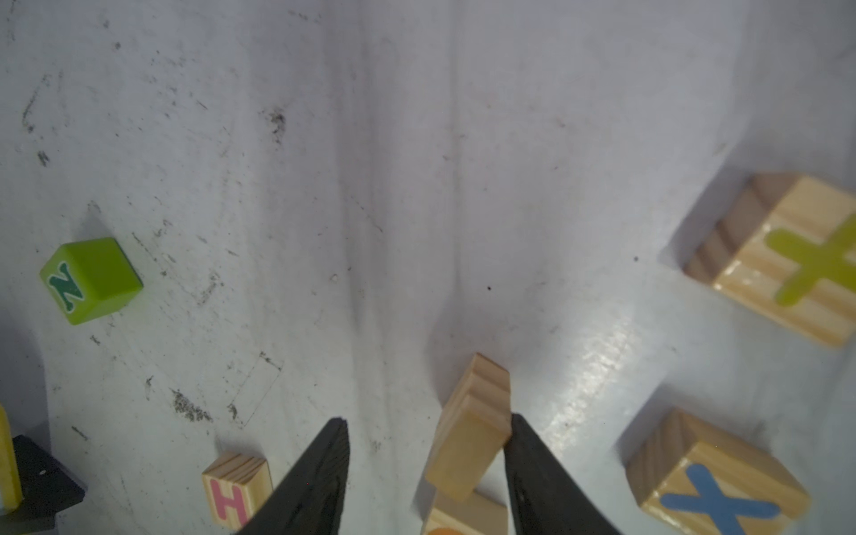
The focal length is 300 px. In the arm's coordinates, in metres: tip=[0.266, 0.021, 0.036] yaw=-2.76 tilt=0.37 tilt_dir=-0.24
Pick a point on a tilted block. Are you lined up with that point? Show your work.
Tilted block: at (472, 430)
Spot straight below the gripper: (444, 383)
Gap right in the image: about 0.014 m
Gap up in the image: about 0.006 m, after correcting for the viewing angle (in raw pixels, the point is below the landing spot)
Image right, in the arm's axes = (cos(yaw), sin(yaw)) = (cos(-2.76), sin(-2.76)) = (-0.928, -0.372)
Image up, in the arm's axes = (-sin(yaw), cos(yaw)) = (0.372, -0.928)
Move = gap right * image right + gap up * image up = 0.014 * (-0.928, -0.372) + 0.006 * (0.372, -0.928) = (-0.011, -0.011) m
Target = tip + move = (0.266, 0.021) + (-0.011, -0.011) = (0.255, 0.010) m
Length of the move = sqrt((-0.011)^2 + (-0.011)^2) = 0.016 m
Lined up (within 0.02 m)? 0.016 < 0.02, so yes
